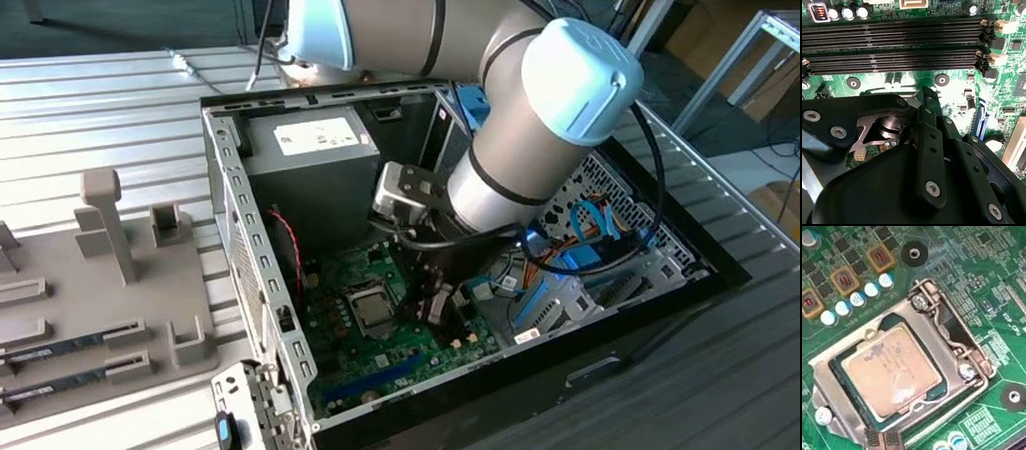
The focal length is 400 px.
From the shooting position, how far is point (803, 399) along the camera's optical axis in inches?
6.74

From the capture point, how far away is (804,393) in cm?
17.1

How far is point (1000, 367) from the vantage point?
179mm

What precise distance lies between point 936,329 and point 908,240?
0.042 m

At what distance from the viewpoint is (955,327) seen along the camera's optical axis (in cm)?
17.6

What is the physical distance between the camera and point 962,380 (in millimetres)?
173

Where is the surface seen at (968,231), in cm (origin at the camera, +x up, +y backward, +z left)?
(4.8, -18.0, -2.5)

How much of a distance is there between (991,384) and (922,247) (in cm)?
6.7

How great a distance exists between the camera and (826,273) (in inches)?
6.85

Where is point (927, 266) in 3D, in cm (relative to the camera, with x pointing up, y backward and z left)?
(3.2, -17.8, -0.6)

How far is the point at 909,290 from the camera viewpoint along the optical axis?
0.176m

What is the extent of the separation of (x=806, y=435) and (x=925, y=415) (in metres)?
0.052

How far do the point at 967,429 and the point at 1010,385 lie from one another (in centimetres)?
2.6

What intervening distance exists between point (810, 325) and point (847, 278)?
2.7 cm

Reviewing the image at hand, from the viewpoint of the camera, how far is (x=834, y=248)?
0.174m

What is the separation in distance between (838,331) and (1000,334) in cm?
7.1

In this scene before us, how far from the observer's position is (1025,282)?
18.1 centimetres

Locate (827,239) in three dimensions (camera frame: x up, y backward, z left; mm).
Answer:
(45, -174, 39)
